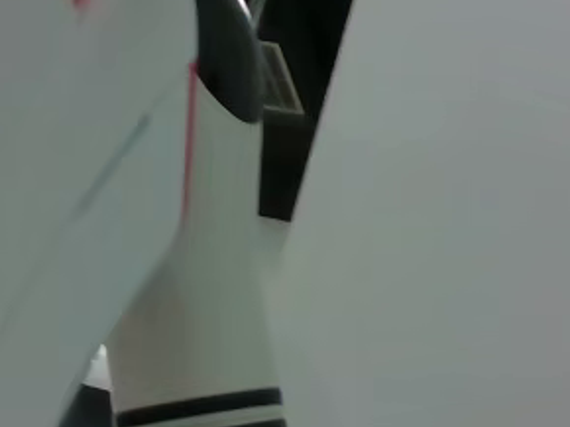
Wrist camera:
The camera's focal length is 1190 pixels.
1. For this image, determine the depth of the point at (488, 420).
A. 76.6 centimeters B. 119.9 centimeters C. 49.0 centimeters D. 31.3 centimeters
A
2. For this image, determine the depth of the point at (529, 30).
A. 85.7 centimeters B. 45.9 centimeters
A
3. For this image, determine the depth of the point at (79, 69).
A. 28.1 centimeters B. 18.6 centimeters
A
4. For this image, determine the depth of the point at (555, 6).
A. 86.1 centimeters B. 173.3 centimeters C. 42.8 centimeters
A
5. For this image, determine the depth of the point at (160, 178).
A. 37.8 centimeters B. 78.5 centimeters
A
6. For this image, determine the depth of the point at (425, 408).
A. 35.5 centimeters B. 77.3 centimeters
B
